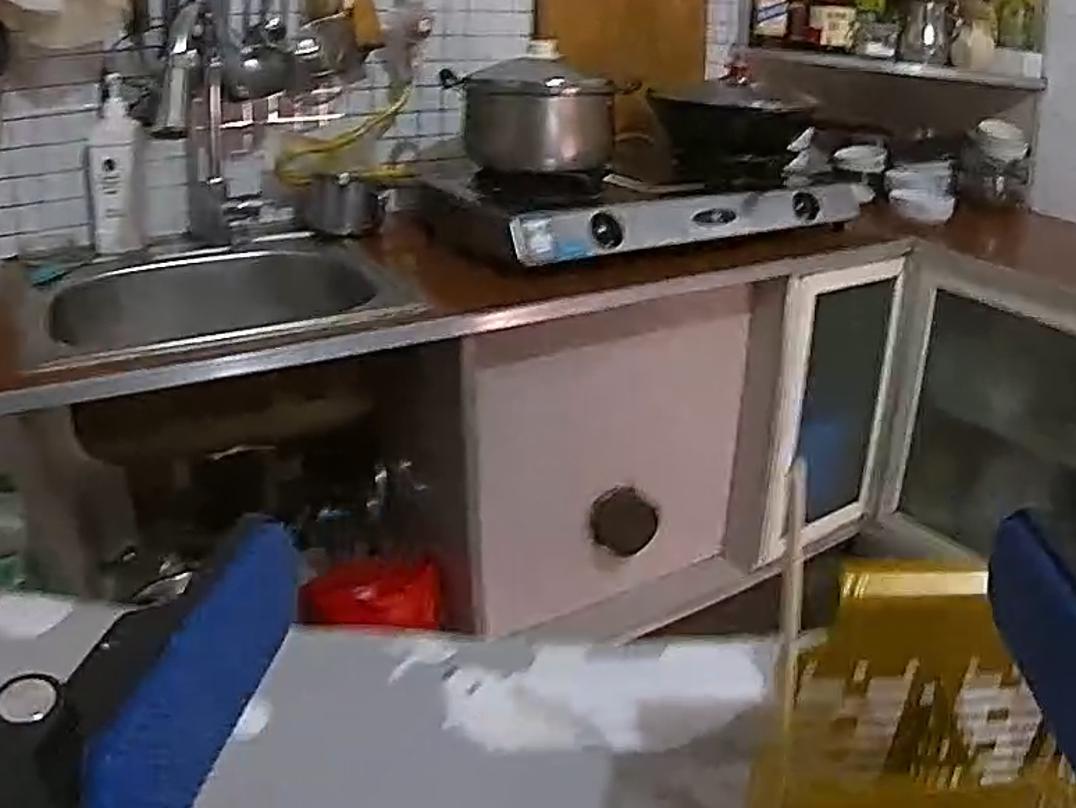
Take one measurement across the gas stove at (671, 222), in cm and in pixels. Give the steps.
Actual size ~ 64.2 cm
Opposite edges: (423, 216), (806, 226)
Size in the image = sqrt((806 - 423)**2 + (226 - 216)**2) = 383 px
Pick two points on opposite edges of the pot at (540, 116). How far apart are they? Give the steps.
Actual size ~ 23.0 cm
Opposite edges: (463, 110), (613, 106)
Size in the image = sqrt((613 - 463)**2 + (110 - 106)**2) = 150 px
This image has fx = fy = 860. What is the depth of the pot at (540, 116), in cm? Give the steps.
Distance from the camera = focal length * actual size / size in the image = 860 * 23.0 / 150 = 131.9 cm
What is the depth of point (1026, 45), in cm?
181.5
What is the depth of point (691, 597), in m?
1.490
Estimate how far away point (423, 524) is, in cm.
126.7
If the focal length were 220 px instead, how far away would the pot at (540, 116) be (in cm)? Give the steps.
Distance from the camera = focal length * actual size / size in the image = 220 * 23.0 / 150 = 33.7 cm
